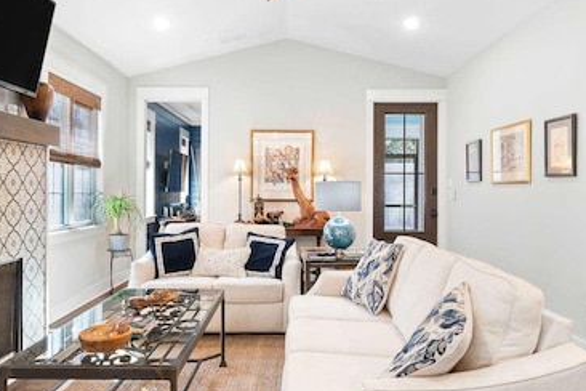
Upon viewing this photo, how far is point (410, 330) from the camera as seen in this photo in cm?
226

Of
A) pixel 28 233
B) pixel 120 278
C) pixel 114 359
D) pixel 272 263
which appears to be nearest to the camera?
pixel 114 359

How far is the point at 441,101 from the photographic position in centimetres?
589

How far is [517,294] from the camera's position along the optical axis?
1.51 m

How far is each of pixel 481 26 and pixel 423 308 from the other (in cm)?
313

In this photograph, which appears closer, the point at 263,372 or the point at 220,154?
the point at 263,372

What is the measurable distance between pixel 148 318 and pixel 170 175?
5703 millimetres

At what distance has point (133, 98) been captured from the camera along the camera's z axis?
19.3ft

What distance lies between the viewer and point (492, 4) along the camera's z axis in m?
3.87

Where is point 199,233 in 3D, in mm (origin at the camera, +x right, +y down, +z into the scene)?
(-832, 330, 4268)

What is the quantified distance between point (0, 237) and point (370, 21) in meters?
3.75

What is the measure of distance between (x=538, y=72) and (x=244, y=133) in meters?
3.29

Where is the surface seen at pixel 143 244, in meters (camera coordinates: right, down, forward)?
(-1.83, 0.59, 5.86)

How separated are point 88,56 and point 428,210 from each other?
4177mm

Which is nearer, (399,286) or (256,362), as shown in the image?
(399,286)

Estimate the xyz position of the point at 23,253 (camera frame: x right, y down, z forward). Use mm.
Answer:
(-1715, 369, 3044)

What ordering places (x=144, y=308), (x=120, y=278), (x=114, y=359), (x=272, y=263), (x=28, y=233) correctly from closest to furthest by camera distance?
(x=114, y=359) → (x=144, y=308) → (x=28, y=233) → (x=272, y=263) → (x=120, y=278)

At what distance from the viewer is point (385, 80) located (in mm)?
5918

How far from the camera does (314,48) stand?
234 inches

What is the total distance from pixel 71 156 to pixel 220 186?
1932mm

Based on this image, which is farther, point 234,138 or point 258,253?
point 234,138

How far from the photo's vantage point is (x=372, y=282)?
2.83 metres

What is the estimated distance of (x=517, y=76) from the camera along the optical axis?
4.10m
